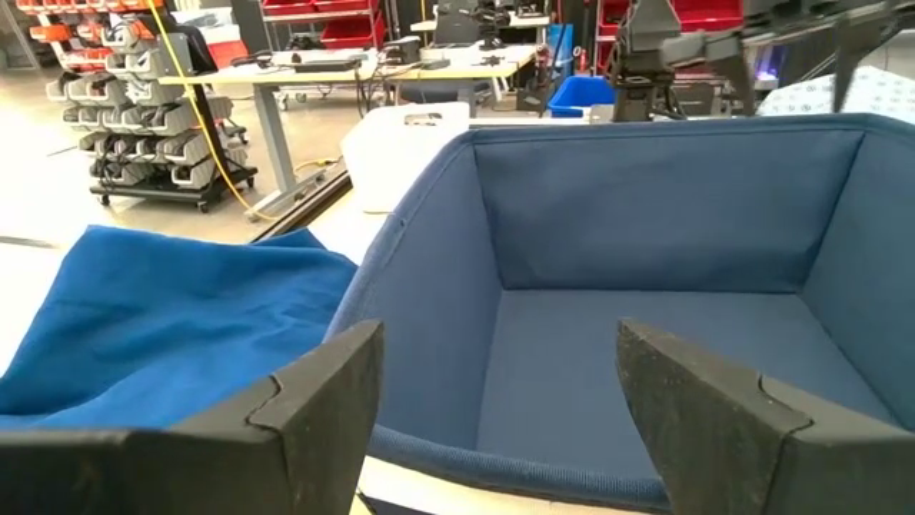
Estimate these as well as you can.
**Project the fingertip-to-dark-blue cloth at (176, 316) vector onto the approach axis: how long is it in cm? No need to be exact. Just the number.**
16

**left/right distance from the fingertips to the dark-blue cloth at (176, 316)
In cm, please. No need to be exact. Just the number. Positive means right.**
-19

